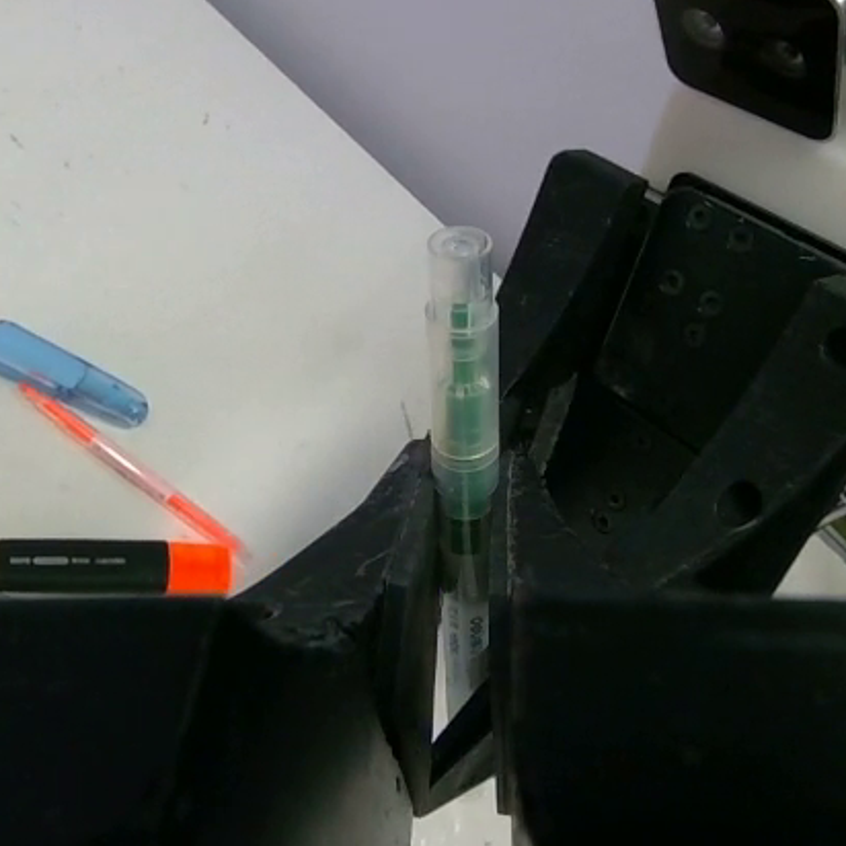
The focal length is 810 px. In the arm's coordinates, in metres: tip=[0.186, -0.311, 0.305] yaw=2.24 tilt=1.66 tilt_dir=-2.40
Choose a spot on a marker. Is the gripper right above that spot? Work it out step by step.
Marker: pixel (25, 565)
Spot straight below the gripper: (31, 838)
Offset right in the image ≈ -0.047 m
Offset up in the image ≈ 0.096 m
Image right, in the arm's axes = (cos(yaw), sin(yaw)) = (cos(2.24), sin(2.24)) = (-0.620, 0.784)
Image up, in the arm's axes = (-sin(yaw), cos(yaw)) = (-0.784, -0.620)
Move = offset right × image right + offset up × image up = -0.047 × (-0.620, 0.784) + 0.096 × (-0.784, -0.620) = (-0.046, -0.096) m
Target = tip + move = (0.186, -0.311) + (-0.046, -0.096) = (0.140, -0.407) m
Distance to move = √((-0.046)² + (-0.096)²) = 0.106 m
Lined up (within 0.02 m)? 0.106 ≥ 0.02, so no
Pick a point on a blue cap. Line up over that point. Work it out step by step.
Blue cap: pixel (13, 352)
Spot straight below the gripper: (31, 838)
Offset right in the image ≈ -0.096 m
Offset up in the image ≈ 0.196 m
Image right, in the arm's axes = (cos(yaw), sin(yaw)) = (cos(2.24), sin(2.24)) = (-0.620, 0.784)
Image up, in the arm's axes = (-sin(yaw), cos(yaw)) = (-0.784, -0.620)
Move = offset right × image right + offset up × image up = -0.096 × (-0.620, 0.784) + 0.196 × (-0.784, -0.620) = (-0.094, -0.197) m
Target = tip + move = (0.186, -0.311) + (-0.094, -0.197) = (0.092, -0.508) m
Distance to move = √((-0.094)² + (-0.197)²) = 0.218 m
Already lined up (within 0.02 m)? 0.218 ≥ 0.02, so no
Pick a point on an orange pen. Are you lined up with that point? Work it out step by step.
Orange pen: pixel (163, 493)
Spot straight below the gripper: (31, 838)
Offset right in the image ≈ -0.003 m
Offset up in the image ≈ 0.161 m
Image right, in the arm's axes = (cos(yaw), sin(yaw)) = (cos(2.24), sin(2.24)) = (-0.620, 0.784)
Image up, in the arm's axes = (-sin(yaw), cos(yaw)) = (-0.784, -0.620)
Move = offset right × image right + offset up × image up = -0.003 × (-0.620, 0.784) + 0.161 × (-0.784, -0.620) = (-0.124, -0.102) m
Target = tip + move = (0.186, -0.311) + (-0.124, -0.102) = (0.062, -0.413) m
Distance to move = √((-0.124)² + (-0.102)²) = 0.161 m
Lined up (within 0.02 m)? 0.161 ≥ 0.02, so no
